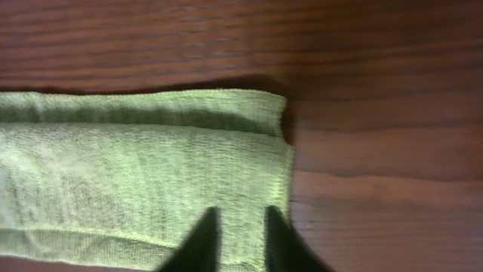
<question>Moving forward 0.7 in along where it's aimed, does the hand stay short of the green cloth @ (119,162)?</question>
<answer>Yes</answer>
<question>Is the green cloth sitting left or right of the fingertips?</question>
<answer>Left</answer>
